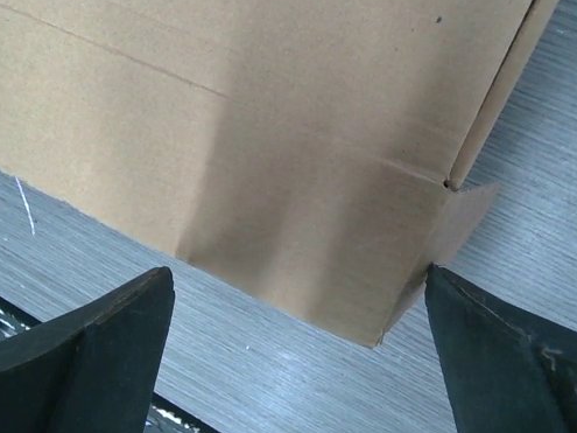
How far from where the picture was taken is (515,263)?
188 millimetres

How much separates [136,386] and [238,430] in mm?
177

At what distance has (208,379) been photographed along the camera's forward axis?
0.269 metres

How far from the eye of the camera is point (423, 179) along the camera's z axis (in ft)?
0.411

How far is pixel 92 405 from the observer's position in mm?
95

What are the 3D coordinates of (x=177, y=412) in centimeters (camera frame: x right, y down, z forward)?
(-7.0, 12.4, 28.9)

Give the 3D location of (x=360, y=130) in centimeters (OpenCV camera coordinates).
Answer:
(2.0, -2.4, 12.6)

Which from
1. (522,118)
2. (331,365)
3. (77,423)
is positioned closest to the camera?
(77,423)

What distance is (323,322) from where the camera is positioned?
143 mm

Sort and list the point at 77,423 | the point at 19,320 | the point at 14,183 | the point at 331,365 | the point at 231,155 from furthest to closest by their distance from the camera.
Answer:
the point at 19,320 > the point at 14,183 > the point at 331,365 > the point at 231,155 > the point at 77,423

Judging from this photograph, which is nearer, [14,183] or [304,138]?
[304,138]

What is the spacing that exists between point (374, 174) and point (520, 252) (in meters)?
0.095

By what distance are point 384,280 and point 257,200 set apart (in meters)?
0.045

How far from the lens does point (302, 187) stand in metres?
0.134

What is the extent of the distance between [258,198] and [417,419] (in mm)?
159

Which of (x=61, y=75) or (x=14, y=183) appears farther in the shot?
(x=14, y=183)

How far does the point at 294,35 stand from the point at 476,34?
47 mm

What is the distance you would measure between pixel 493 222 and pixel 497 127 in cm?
3.9

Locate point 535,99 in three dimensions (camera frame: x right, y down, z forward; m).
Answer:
(0.092, -0.043, 0.167)

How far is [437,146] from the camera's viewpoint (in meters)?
0.121

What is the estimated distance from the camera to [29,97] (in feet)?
0.520

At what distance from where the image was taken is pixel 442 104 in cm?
11.8

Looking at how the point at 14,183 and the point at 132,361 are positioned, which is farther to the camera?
the point at 14,183
